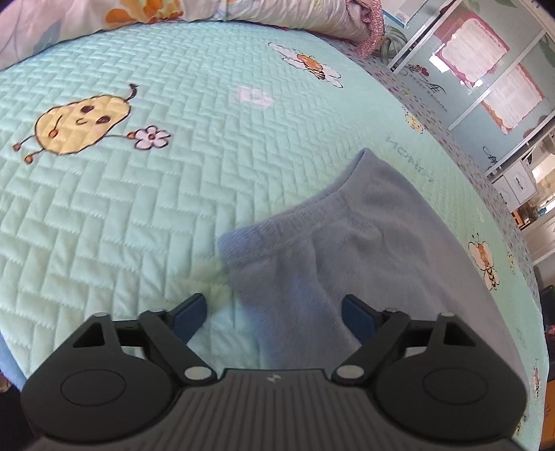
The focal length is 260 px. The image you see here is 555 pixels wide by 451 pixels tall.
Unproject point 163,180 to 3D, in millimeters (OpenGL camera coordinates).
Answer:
(-77, 38, -168)

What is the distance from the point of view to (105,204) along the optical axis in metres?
0.138

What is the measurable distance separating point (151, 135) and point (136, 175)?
4.5cm

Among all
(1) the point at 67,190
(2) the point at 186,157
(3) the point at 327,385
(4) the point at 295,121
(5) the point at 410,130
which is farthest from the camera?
(5) the point at 410,130

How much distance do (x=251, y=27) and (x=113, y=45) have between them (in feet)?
1.196

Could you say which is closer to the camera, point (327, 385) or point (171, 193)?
point (327, 385)

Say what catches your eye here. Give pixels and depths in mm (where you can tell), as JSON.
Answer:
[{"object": "bed", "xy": [145, 222], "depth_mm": 147}, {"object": "pillows", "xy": [242, 10]}]

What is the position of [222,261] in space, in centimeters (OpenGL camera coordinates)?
(-3.2, -1.6, -16.0)

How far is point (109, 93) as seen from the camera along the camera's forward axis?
0.182 meters

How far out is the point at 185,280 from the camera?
14.3 centimetres

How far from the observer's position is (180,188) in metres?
0.171

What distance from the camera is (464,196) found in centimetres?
52.7

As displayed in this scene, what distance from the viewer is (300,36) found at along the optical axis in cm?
57.4

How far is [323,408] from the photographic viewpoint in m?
0.047

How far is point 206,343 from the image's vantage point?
130 mm

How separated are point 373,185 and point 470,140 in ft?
7.198

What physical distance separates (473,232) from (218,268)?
1.793 ft

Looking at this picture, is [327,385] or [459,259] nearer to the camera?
[327,385]
